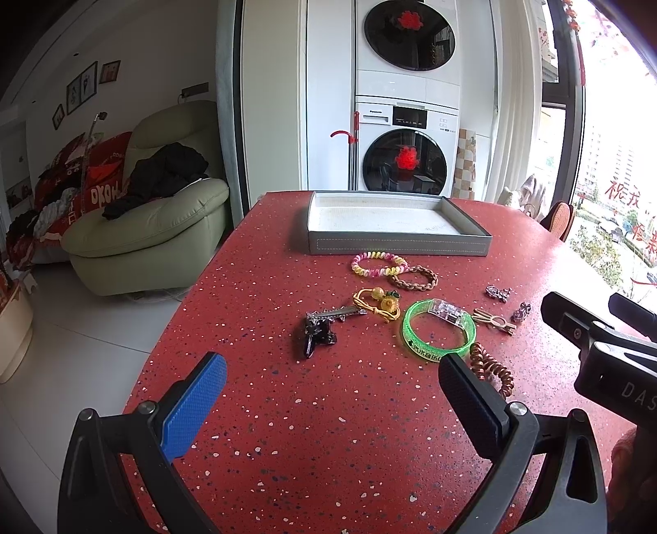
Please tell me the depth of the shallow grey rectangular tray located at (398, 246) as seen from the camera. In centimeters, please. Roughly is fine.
35 cm.
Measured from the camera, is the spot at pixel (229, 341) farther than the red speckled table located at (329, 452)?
Yes.
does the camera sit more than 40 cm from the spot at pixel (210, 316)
No.
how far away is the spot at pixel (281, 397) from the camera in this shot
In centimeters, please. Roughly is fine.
18 cm.
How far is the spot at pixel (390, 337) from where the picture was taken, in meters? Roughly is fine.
0.23 m.
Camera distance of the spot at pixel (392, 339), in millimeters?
228 mm.
